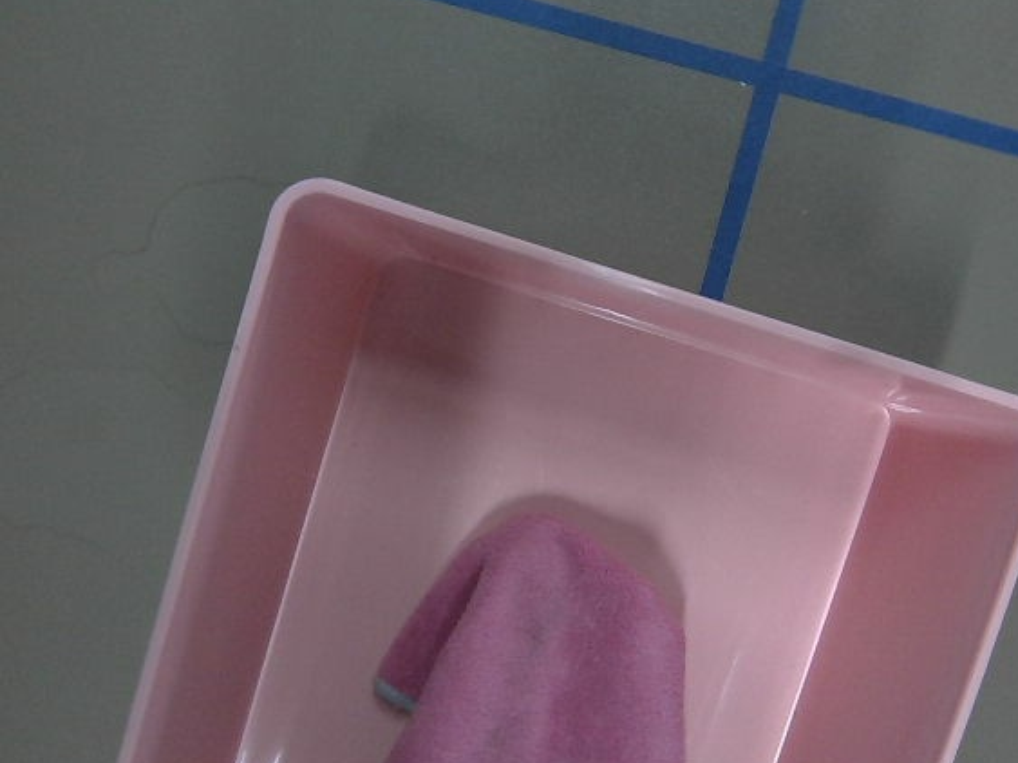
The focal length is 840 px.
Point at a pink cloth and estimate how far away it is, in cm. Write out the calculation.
Pixel: (541, 687)
Edge pixels: (378, 672), (684, 672)
Size in pixels = 684 - 378 = 306 px
Physical size ≈ 12.8 cm
Distance = focal length · physical size / size in pixels = 840 · 12.8 / 306 = 35.1 cm
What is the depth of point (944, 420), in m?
0.31
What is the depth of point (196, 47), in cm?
33.9
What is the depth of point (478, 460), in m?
0.35
